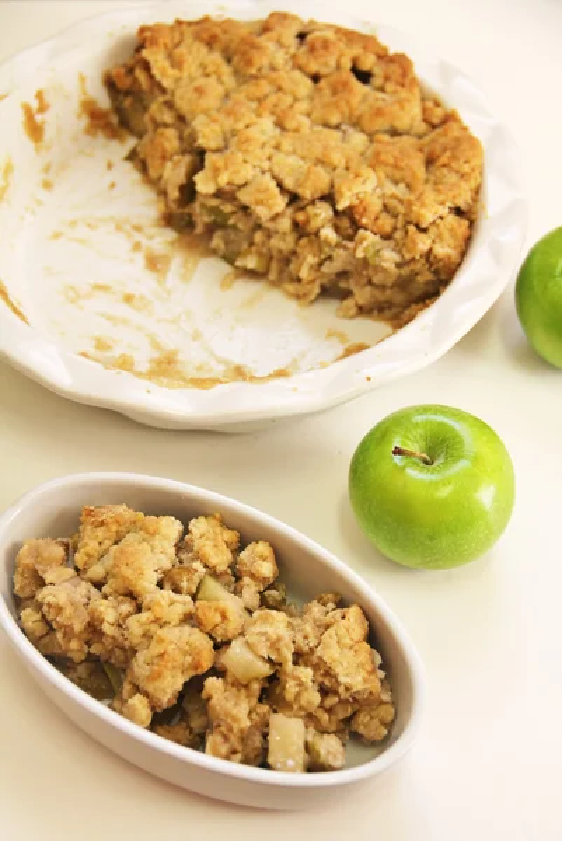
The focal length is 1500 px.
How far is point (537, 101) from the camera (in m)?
0.993
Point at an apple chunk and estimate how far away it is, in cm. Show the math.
Position in the image: (286, 743)
Opposite edges: (282, 715), (292, 773)
Size in the image = √((292 − 282)² + (773 − 715)²) = 59 px
Real size ≈ 2.3 cm
Depth = focal length × real size / size in the image = 1500 × 2.3 / 59 = 58.5 cm
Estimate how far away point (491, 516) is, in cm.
68.6
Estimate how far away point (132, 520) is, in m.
0.657
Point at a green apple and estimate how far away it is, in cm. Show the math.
Position in the image: (432, 487)
Opposite edges: (360, 442), (502, 530)
Size in the image = √((502 − 360)² + (530 − 442)²) = 167 px
Real size ≈ 7.6 cm
Depth = focal length × real size / size in the image = 1500 × 7.6 / 167 = 68.3 cm
